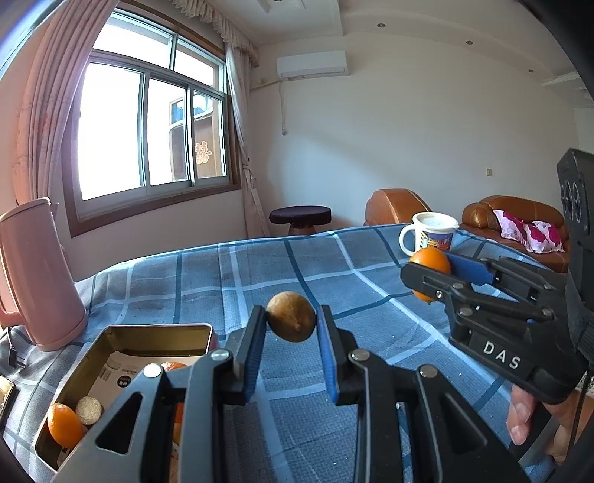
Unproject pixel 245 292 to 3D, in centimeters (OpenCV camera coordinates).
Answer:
(-7.0, 6.0, 34.6)

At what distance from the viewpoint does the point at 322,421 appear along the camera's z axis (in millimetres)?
147

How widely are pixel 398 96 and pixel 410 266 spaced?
267.9 centimetres

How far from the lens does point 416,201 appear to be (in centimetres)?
125.5

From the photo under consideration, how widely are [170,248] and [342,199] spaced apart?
6.011 feet

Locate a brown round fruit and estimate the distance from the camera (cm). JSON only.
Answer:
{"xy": [291, 315], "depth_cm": 11.2}

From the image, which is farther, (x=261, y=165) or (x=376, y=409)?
(x=261, y=165)

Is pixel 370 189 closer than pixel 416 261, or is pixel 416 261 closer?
pixel 416 261

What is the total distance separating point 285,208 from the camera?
231.9 cm

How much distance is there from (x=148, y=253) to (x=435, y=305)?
4.664 feet

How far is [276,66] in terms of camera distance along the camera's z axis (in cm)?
200.7

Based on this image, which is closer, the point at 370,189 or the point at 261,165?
the point at 370,189

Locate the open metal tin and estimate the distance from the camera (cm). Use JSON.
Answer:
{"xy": [111, 334], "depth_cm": 19.5}

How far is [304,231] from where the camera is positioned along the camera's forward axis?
2181 millimetres

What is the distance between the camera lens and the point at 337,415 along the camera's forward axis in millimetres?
151

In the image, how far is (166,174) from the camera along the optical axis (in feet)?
4.713

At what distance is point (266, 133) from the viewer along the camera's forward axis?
235.7cm

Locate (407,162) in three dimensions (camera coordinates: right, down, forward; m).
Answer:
(1.279, -0.997, 2.096)

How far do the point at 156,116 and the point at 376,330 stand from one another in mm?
1792
